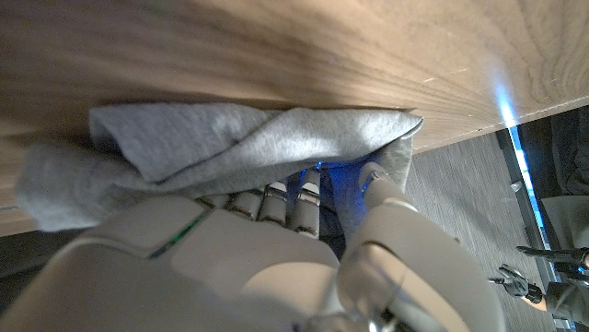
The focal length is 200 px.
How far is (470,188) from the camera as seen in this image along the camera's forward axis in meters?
1.532

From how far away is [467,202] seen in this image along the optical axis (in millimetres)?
1550

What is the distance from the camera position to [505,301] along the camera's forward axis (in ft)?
4.605

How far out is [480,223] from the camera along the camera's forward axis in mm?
1503

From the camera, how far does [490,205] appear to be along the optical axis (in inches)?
57.55

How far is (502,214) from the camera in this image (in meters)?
1.424

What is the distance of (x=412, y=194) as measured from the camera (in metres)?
1.852

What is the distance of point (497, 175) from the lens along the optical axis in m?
1.418

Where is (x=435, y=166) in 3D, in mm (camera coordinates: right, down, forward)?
(1205, -35, 1694)

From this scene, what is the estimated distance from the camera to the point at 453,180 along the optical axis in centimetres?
161.0
